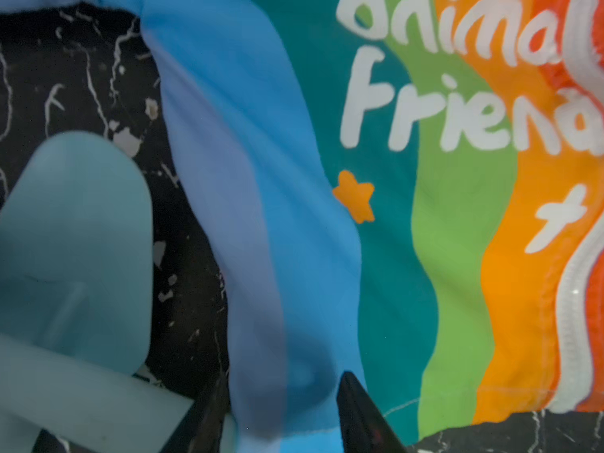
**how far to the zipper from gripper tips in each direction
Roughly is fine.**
Right 0.13 meters, up 0.00 meters and forward 0.04 meters

